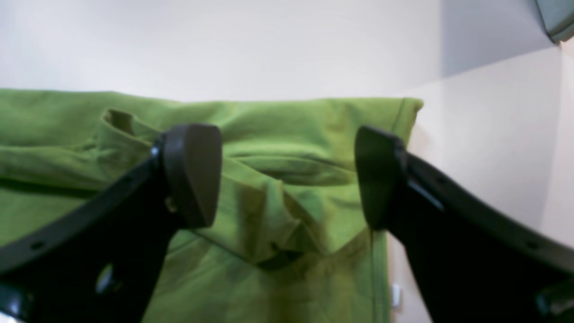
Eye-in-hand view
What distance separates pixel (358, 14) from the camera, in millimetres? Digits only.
205
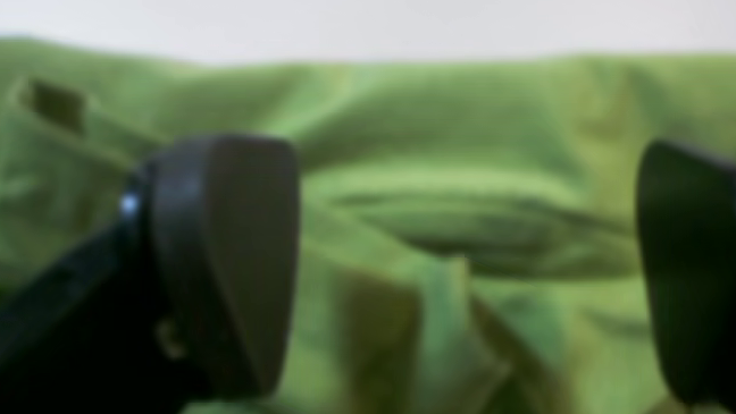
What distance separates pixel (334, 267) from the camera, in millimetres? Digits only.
126
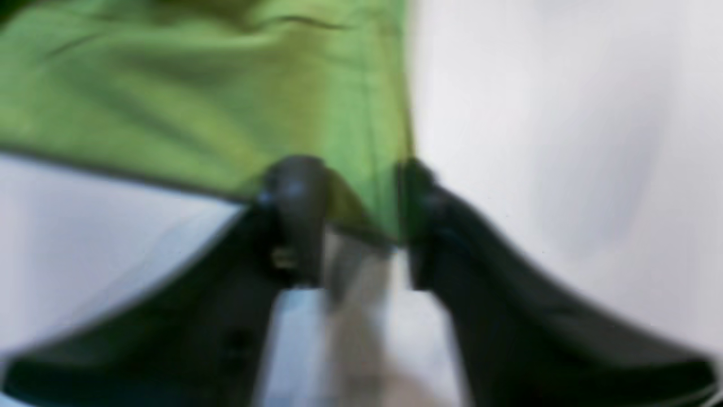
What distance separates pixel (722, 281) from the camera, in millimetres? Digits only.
154
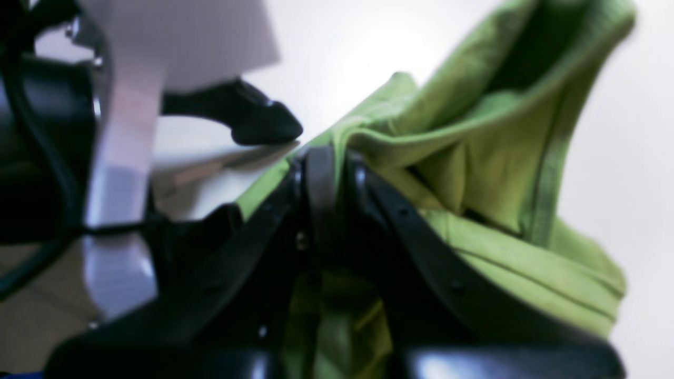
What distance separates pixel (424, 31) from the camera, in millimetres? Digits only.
199
